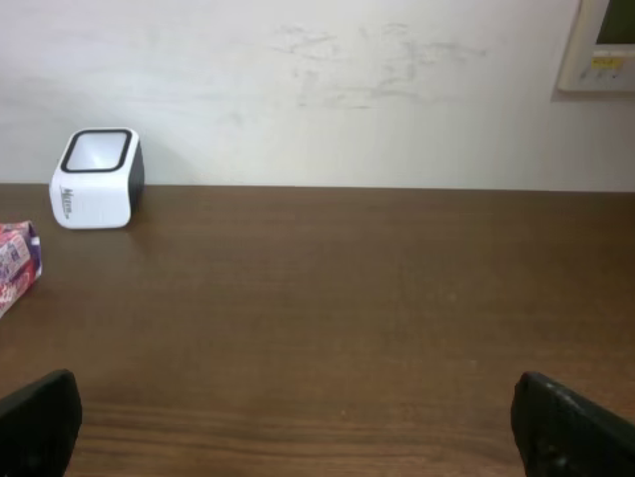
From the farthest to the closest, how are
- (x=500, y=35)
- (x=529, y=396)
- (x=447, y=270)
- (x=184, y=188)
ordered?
(x=184, y=188)
(x=500, y=35)
(x=447, y=270)
(x=529, y=396)

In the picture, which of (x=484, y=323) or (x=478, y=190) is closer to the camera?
(x=484, y=323)

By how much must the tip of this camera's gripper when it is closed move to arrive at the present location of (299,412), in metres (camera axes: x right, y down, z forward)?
(-0.006, 0.083, 0.195)

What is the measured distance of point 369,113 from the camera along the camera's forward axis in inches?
23.04

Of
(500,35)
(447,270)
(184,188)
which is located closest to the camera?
(447,270)

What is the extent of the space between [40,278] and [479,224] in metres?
0.498

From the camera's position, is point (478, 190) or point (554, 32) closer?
point (554, 32)

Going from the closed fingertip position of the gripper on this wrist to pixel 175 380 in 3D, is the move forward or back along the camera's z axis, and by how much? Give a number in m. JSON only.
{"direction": "forward", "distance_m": 0.213}

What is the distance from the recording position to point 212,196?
1.950ft

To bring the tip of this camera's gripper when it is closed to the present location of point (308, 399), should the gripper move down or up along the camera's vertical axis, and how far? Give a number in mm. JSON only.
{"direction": "down", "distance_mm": 78}

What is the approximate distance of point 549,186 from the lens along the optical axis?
0.648 m

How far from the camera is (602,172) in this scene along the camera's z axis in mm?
641

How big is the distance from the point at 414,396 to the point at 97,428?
0.215m

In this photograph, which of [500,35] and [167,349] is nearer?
[167,349]

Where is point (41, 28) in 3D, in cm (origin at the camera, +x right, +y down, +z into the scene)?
(-34.9, -26.6, 51.7)

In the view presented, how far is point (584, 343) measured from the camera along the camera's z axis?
0.363 m

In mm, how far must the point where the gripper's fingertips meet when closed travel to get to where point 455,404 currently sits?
245

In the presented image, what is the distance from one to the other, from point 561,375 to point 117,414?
322 millimetres

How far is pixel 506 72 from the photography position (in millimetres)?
566

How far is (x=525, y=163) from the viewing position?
24.81 inches

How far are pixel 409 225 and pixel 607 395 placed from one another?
271 millimetres

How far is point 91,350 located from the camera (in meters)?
0.329

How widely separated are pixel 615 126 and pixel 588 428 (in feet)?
2.199

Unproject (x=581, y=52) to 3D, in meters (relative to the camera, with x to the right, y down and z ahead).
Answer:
(0.328, -0.232, 0.550)

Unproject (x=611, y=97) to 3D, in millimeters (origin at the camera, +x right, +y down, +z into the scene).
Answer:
(389, -187, 587)

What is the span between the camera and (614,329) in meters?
0.382

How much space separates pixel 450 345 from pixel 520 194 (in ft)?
1.201
